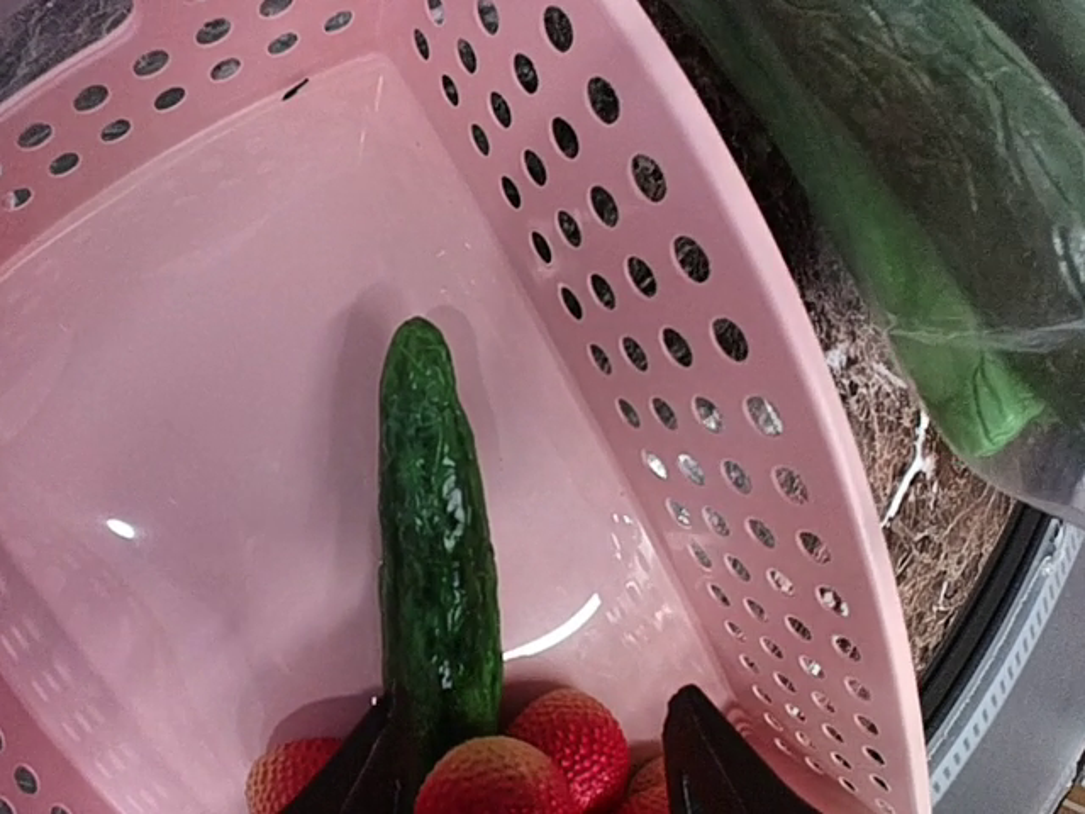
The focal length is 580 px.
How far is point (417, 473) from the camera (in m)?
0.117
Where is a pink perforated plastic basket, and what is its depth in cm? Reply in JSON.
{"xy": [678, 340], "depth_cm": 10.6}
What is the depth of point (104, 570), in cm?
12.0
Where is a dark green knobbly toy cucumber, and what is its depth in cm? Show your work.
Position in the image: (438, 526)
Edge pixels: (381, 550), (491, 545)
Span in the image = √((491 − 381)² + (550 − 545)²) = 110 px
True span ≈ 2.4 cm
Distance from the camera = focal length × true span / span in the image = 580 × 2.4 / 110 = 12.7 cm
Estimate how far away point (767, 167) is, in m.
0.179
